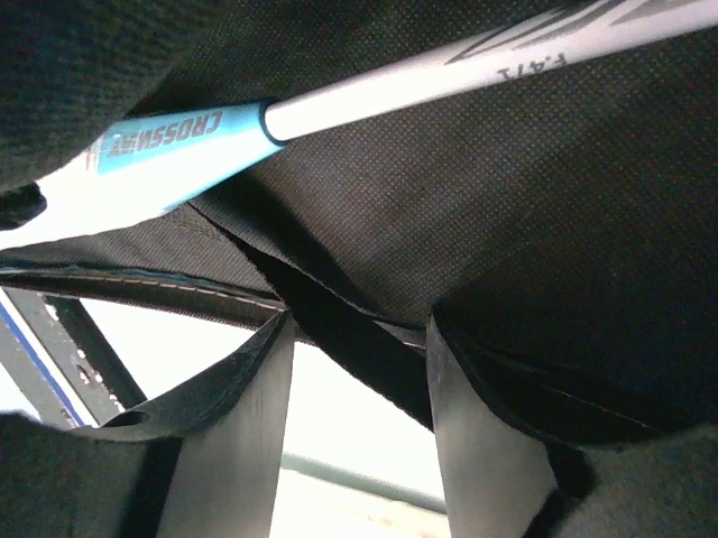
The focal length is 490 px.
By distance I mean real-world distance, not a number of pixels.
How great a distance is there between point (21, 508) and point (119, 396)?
0.951ft

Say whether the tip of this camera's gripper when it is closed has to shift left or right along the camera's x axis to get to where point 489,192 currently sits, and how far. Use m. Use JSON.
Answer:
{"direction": "right", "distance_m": 0.030}

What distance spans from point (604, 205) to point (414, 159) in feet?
0.145

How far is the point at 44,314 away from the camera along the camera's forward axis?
0.298 m

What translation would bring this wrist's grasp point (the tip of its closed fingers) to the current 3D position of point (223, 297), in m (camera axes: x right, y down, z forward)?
(-0.049, -0.007, 0.025)

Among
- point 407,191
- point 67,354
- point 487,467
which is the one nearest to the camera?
point 487,467

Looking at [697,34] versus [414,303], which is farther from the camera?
[414,303]

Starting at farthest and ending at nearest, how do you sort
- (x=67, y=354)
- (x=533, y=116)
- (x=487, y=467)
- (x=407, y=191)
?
(x=67, y=354) → (x=407, y=191) → (x=533, y=116) → (x=487, y=467)

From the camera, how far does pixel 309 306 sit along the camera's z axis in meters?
0.151

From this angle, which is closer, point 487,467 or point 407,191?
point 487,467

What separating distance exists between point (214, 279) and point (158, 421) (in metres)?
0.104

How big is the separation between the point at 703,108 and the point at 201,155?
0.344 feet

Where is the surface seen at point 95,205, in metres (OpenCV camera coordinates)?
(-0.067, -0.016, 0.124)

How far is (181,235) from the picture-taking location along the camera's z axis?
0.544 ft

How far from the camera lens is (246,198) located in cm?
14.7

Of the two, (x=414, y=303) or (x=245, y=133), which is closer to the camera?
(x=245, y=133)

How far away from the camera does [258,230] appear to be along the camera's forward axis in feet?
0.492

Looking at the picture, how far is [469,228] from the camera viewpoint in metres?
0.119

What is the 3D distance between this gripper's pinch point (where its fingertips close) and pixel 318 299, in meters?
0.015

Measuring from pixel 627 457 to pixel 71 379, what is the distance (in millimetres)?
351

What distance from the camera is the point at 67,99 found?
6.7cm

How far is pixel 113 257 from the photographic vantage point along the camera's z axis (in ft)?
0.607

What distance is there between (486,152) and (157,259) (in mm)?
125

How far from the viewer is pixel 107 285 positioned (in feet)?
0.628

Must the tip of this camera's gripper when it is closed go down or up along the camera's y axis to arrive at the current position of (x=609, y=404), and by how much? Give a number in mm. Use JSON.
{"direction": "down", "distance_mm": 18}

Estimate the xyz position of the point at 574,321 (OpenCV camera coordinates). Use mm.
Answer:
(54, 13, 121)

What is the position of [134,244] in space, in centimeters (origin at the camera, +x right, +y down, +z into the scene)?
(-8.2, -0.9, 17.7)
